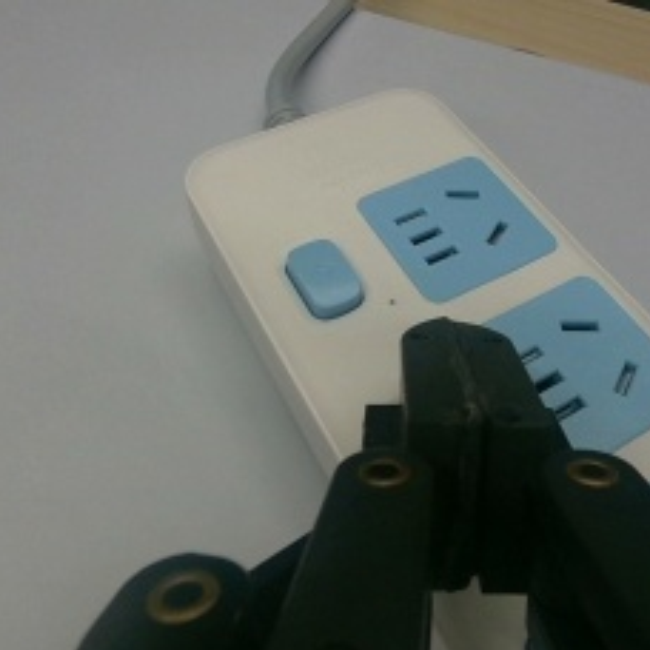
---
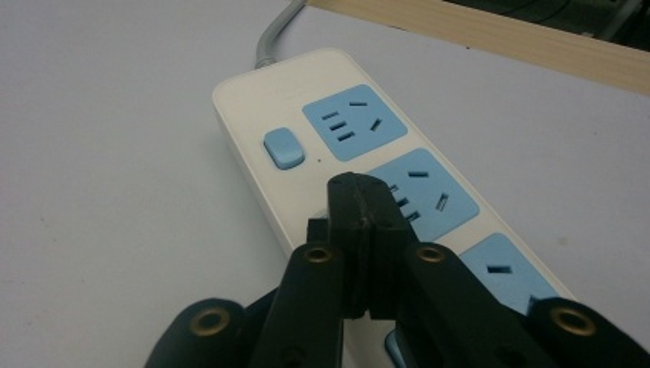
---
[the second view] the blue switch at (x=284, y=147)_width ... 12 millimeters
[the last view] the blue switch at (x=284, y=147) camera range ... 128 millimeters
